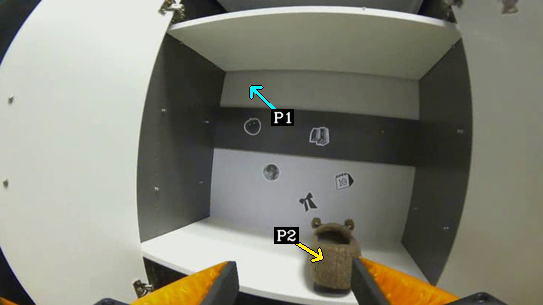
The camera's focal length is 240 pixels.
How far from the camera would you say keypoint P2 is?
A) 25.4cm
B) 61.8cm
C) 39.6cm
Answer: A)
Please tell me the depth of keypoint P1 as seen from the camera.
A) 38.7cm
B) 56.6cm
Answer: B)
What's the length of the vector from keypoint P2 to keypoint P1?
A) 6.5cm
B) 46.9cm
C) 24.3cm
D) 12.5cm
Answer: B)
